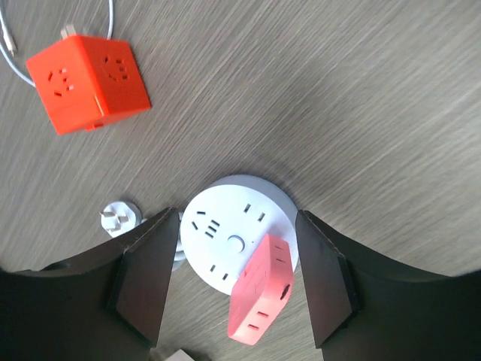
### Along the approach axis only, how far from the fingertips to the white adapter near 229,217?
0.043 m ahead.

